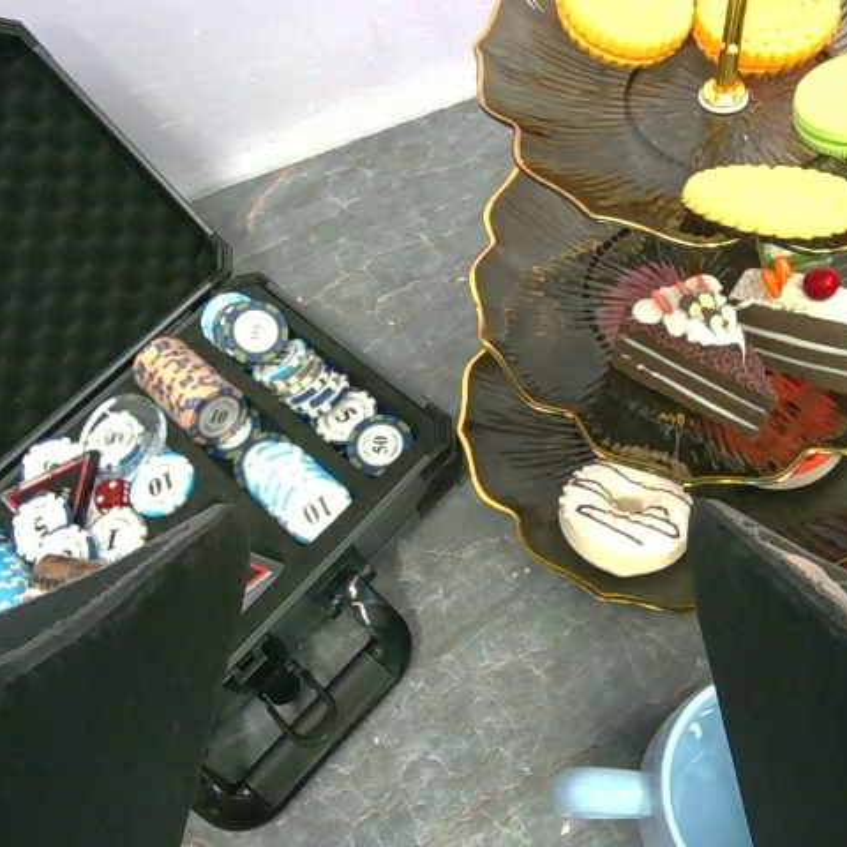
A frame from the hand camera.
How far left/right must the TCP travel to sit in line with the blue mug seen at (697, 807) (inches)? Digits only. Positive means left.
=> -4.0
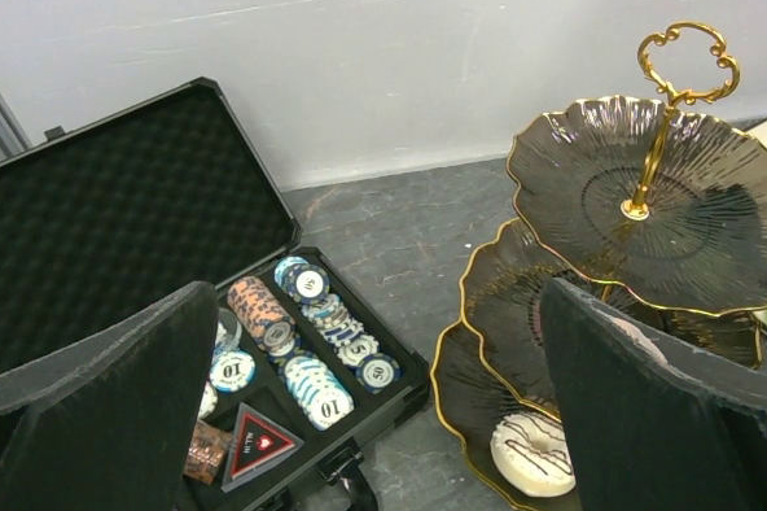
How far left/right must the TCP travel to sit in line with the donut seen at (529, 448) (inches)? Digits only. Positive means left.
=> -4.5
